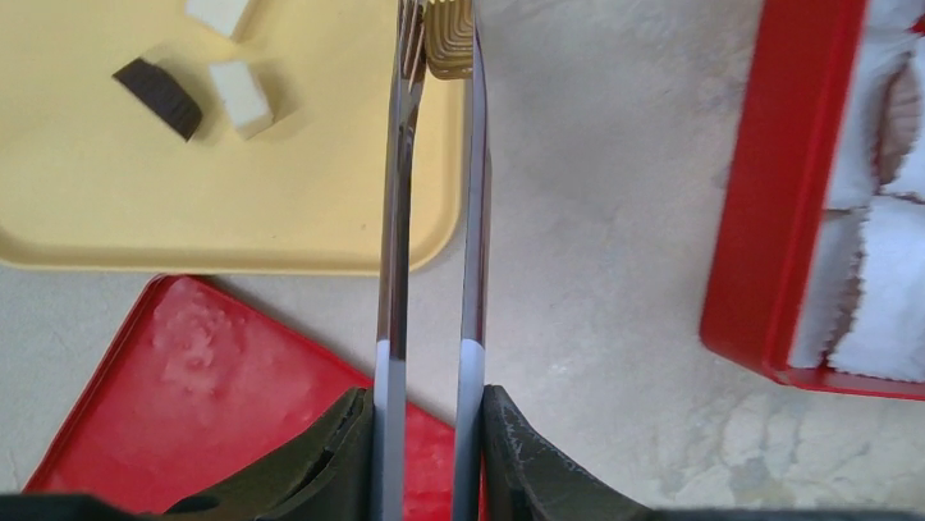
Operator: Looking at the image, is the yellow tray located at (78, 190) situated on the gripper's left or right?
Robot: My answer: left.
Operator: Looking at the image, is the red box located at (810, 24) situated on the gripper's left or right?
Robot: It's right for the red box located at (810, 24).
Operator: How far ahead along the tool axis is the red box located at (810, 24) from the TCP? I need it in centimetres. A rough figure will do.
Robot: Approximately 16 centimetres.
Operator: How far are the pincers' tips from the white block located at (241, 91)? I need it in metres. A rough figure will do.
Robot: Around 0.16 metres to the white block located at (241, 91).
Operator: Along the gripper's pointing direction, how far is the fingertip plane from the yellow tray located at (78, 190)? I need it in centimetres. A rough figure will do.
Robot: Looks like 12 centimetres.
